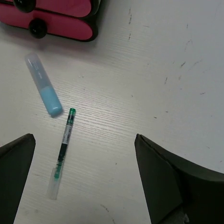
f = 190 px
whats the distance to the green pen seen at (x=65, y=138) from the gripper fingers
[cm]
15.2 cm
